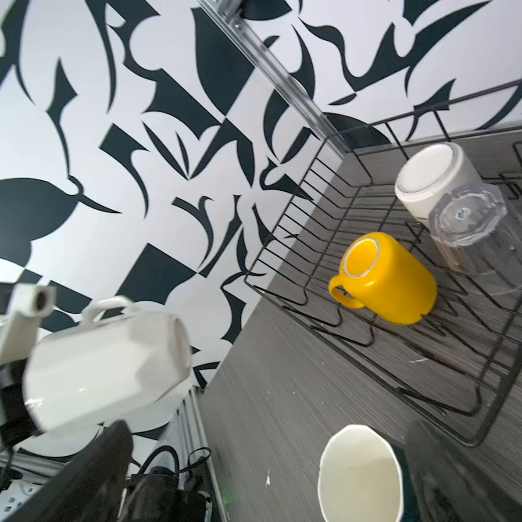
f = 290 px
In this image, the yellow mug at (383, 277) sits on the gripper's right.
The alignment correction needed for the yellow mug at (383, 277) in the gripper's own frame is 12 centimetres right and 7 centimetres down.
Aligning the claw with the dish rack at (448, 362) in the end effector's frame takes 20 centimetres right and 16 centimetres down.
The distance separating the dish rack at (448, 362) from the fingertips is 32 centimetres.
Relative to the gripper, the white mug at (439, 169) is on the right.
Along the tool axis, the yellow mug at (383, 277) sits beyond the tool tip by 22 centimetres.
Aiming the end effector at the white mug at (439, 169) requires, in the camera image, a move up.
